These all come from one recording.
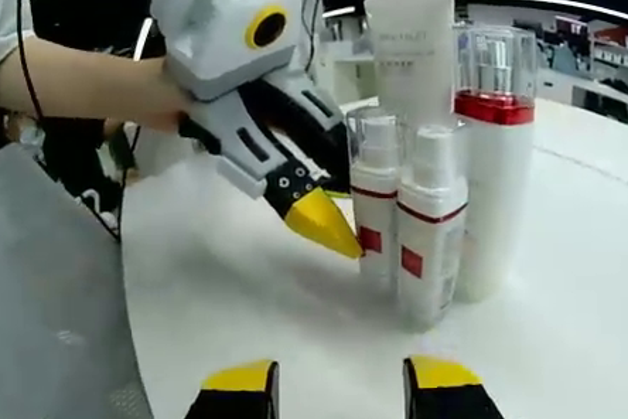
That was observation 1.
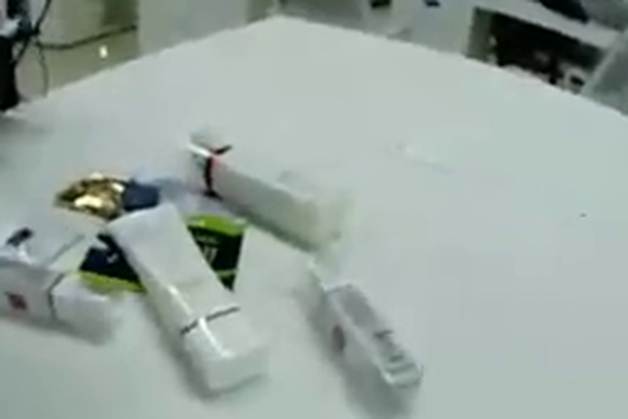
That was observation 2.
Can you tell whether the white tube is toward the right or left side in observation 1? Right.
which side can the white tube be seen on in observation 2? Left.
